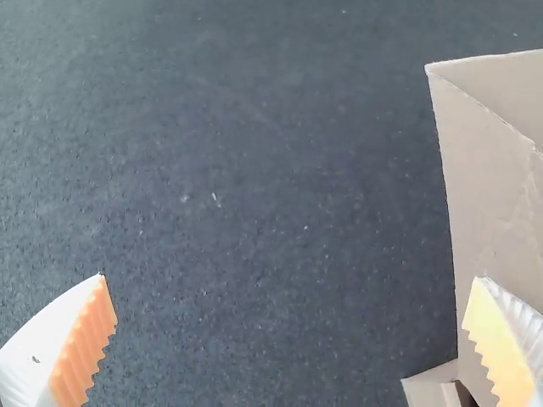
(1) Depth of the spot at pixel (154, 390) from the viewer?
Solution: about 25.6 centimetres
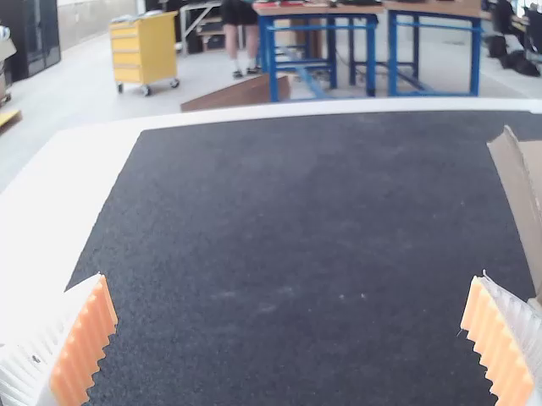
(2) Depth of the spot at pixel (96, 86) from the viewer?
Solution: about 545.0 centimetres
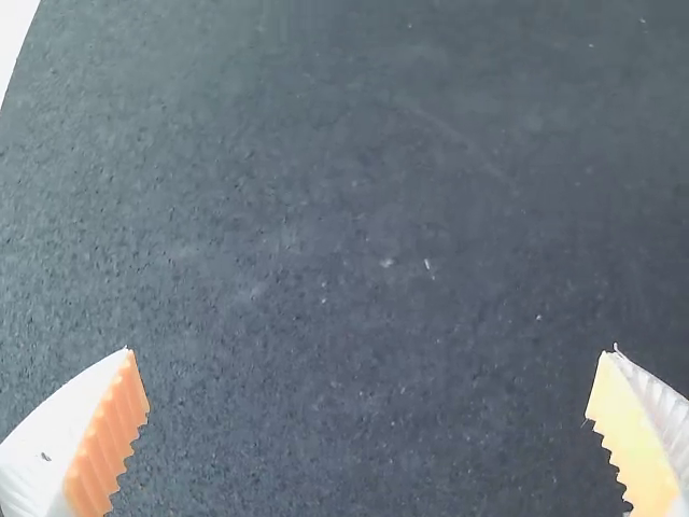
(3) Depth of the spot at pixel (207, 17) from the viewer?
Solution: about 37.3 centimetres
